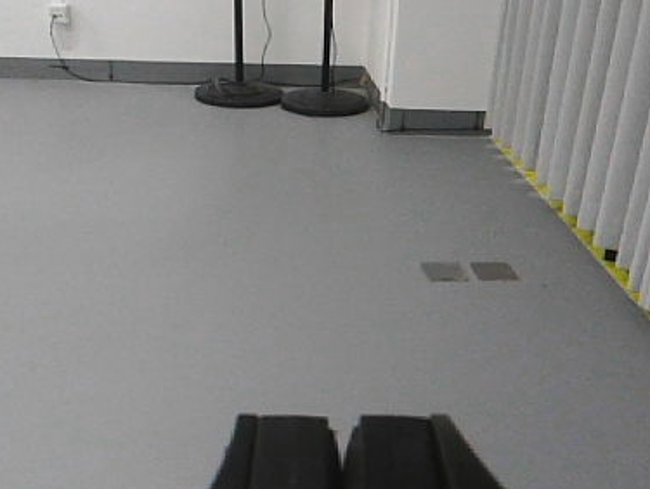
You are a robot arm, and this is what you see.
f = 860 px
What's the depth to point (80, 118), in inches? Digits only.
138.9
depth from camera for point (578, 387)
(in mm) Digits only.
1812
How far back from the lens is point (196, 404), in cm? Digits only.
171.7
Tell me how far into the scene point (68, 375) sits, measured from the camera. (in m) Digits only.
1.806
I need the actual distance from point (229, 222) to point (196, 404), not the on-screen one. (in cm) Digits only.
94.9
